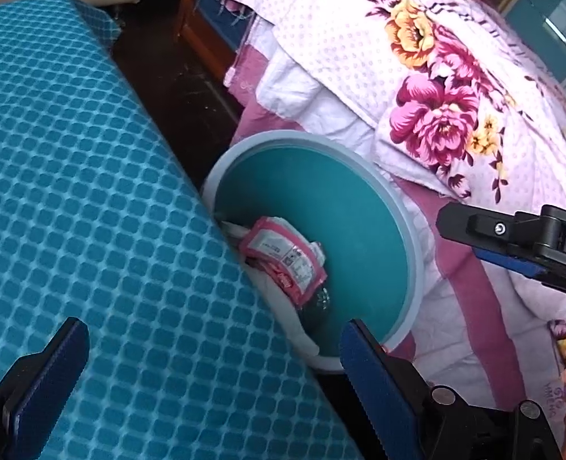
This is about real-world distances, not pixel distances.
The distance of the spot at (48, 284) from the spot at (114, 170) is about 0.08 meters.
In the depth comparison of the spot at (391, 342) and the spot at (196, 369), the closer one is the spot at (196, 369).
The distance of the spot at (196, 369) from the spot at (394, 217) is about 0.28 meters.
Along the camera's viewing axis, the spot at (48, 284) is 0.15 meters out.
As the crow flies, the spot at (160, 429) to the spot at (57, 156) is 0.17 meters.
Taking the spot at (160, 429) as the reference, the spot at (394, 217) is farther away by 0.23 meters.
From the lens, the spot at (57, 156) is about 0.18 meters away.
